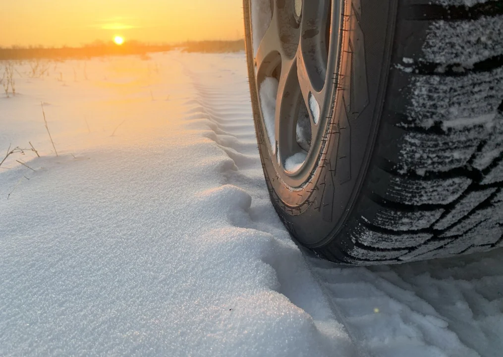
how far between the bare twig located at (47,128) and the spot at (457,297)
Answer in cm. 168.4 cm.
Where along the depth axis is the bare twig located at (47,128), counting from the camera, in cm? 204.4 cm.
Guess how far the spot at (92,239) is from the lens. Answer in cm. 115.3 cm.
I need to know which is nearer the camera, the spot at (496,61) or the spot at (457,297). The spot at (496,61).
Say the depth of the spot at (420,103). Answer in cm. 87.0 cm.
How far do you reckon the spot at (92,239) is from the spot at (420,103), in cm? 78.7 cm.
